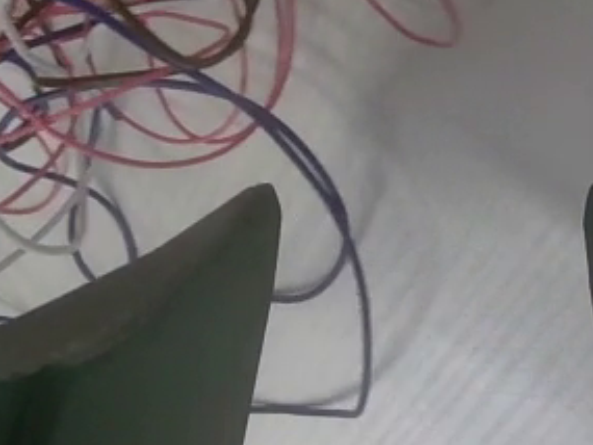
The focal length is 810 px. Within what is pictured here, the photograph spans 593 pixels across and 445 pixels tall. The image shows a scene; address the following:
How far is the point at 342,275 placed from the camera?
19.2 centimetres

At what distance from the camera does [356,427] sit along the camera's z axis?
0.683 ft

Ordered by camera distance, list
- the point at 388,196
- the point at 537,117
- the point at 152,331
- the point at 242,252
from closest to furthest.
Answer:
the point at 152,331 < the point at 242,252 < the point at 537,117 < the point at 388,196

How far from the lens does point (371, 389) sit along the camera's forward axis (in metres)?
0.201

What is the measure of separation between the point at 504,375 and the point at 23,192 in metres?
0.136

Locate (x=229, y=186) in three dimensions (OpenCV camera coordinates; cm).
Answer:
(-1.5, -0.9, 19.7)

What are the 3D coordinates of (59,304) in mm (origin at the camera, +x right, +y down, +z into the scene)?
(-26, 9, 99)

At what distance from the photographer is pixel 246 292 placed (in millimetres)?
132

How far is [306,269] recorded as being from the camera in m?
0.196

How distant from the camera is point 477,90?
0.517ft

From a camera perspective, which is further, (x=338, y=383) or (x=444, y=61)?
(x=338, y=383)

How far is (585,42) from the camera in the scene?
5.64 inches

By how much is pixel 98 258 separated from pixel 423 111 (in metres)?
0.104

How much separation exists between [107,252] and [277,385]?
57 millimetres

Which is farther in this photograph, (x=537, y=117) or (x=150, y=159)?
(x=150, y=159)

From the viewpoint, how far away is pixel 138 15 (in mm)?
189

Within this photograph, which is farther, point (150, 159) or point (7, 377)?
point (150, 159)

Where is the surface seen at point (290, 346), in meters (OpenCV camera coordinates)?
(-0.001, 0.030, 0.208)

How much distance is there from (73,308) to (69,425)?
0.026 m

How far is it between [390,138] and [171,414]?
0.293 feet

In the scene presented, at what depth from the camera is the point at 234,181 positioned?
7.71 inches

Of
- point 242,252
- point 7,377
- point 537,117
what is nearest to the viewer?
point 7,377
